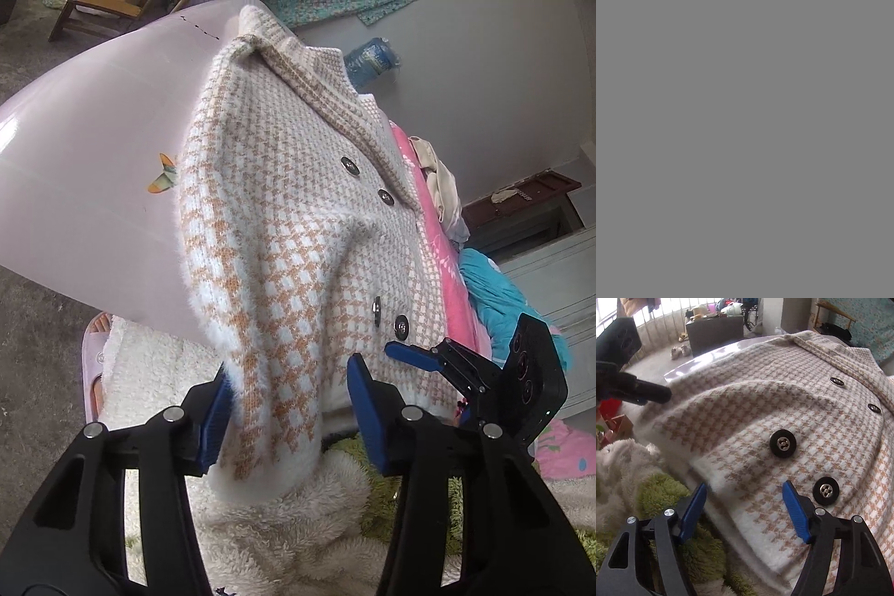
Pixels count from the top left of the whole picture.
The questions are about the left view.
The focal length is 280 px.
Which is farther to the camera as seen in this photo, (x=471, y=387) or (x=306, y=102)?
(x=306, y=102)

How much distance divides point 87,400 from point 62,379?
0.07m

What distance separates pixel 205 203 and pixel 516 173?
131.46 inches

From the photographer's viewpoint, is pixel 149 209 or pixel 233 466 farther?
pixel 149 209

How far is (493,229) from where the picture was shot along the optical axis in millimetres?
2258

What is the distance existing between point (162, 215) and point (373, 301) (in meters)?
0.19

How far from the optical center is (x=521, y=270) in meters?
2.06

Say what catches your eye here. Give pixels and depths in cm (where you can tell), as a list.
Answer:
- pink blanket (445, 257): 56.9 cm
- white cupboard (591, 284)

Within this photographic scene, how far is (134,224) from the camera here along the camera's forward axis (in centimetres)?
12.5

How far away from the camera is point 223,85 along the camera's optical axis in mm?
163

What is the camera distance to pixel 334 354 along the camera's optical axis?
0.630 ft

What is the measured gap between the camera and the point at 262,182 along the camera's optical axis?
0.18 meters

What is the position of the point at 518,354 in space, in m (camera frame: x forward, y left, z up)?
(0.186, -0.191, -0.050)

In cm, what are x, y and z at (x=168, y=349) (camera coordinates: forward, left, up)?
(19.2, 9.6, -3.9)

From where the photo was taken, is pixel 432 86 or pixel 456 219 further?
pixel 432 86

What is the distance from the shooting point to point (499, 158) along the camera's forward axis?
1.99m

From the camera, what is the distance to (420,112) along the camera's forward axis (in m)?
1.74

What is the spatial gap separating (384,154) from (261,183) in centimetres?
28.7
